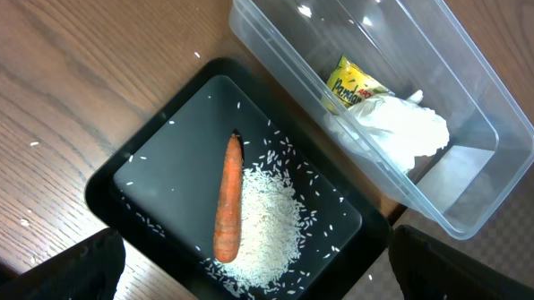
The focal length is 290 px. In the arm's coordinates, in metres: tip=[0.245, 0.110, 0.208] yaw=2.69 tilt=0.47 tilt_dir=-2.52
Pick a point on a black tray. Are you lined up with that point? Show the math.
Black tray: at (150, 193)
Spot straight below the gripper: (205, 161)
Error right in the image ≈ -0.054 m
Error up in the image ≈ -0.033 m
Image right, in the arm's axes = (cos(yaw), sin(yaw)) = (cos(2.69), sin(2.69)) = (-0.900, 0.436)
Image up, in the arm's axes = (-sin(yaw), cos(yaw)) = (-0.436, -0.900)
Move = error right · image right + error up · image up = -0.054 · (-0.900, 0.436) + (-0.033) · (-0.436, -0.900) = (0.063, 0.006) m
Target = tip + move = (0.245, 0.110) + (0.063, 0.006) = (0.308, 0.116) m
Distance to move = √(0.063² + 0.006²) = 0.063 m
Lined up (within 0.02 m)? 0.063 ≥ 0.02, so no
